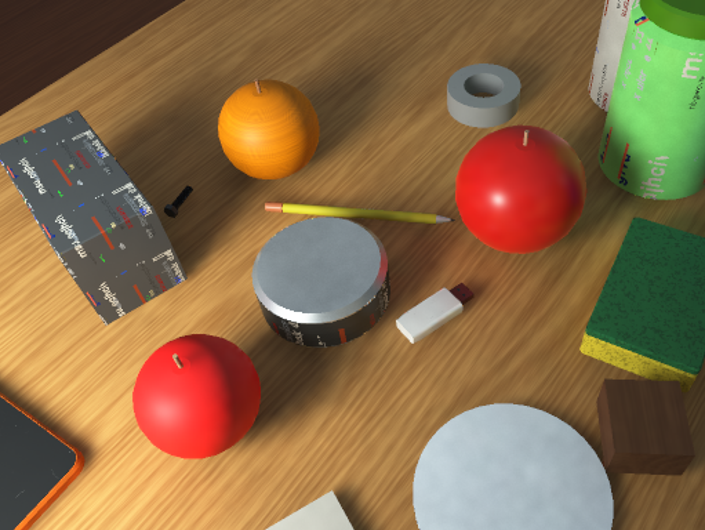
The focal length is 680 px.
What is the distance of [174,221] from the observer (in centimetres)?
50.8

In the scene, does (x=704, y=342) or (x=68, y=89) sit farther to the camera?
(x=68, y=89)

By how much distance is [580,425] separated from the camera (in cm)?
37.2

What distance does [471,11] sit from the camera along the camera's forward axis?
64.6 centimetres

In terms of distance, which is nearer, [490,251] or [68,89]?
[490,251]

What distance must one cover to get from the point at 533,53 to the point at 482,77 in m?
0.074

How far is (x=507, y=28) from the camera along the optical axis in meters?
0.623

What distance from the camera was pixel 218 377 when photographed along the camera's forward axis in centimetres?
35.1

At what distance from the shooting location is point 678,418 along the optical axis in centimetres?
34.1

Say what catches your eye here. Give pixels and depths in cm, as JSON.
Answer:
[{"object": "block", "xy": [644, 427], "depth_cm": 34.1}, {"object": "can", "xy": [322, 282], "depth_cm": 41.2}, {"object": "box", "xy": [93, 216], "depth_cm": 41.5}]

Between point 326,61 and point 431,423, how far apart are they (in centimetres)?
36.6

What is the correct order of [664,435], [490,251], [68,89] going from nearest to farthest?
[664,435]
[490,251]
[68,89]

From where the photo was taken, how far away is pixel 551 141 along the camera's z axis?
16.19 inches

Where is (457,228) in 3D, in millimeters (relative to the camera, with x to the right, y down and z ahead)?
(74, -26, 474)

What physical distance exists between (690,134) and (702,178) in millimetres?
51

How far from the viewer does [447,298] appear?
42.5 cm

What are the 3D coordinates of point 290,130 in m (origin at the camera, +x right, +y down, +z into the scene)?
(-0.043, -0.094, 0.479)

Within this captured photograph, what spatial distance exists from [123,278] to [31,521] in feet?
0.482
